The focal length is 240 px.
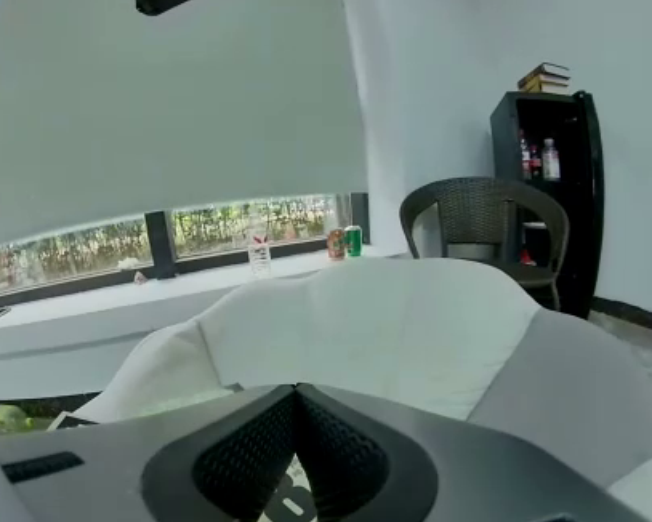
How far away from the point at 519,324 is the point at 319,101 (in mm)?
1006

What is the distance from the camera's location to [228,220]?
96.9 centimetres

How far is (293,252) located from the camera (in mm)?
1050

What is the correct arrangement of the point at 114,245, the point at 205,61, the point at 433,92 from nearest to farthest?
1. the point at 205,61
2. the point at 114,245
3. the point at 433,92

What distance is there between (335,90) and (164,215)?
86.7cm

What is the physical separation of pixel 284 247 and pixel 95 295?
0.765 metres

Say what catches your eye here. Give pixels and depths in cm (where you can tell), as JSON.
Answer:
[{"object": "wicker chair", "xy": [481, 229], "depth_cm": 86.9}, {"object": "black shelf", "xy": [547, 196]}]

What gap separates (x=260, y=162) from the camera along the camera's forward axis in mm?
842

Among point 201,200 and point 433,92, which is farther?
point 433,92

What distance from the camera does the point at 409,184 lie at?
924 mm

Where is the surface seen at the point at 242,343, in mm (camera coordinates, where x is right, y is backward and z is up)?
(-163, -444, -164)

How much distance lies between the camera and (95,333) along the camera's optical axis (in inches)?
19.65

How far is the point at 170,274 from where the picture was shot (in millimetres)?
791

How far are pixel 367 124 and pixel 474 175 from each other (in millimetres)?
611

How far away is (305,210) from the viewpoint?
3.709ft

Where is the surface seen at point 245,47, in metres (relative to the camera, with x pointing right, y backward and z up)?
(-0.287, -0.736, 0.842)

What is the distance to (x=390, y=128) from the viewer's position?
91.5cm

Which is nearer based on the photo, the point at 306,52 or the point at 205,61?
the point at 205,61
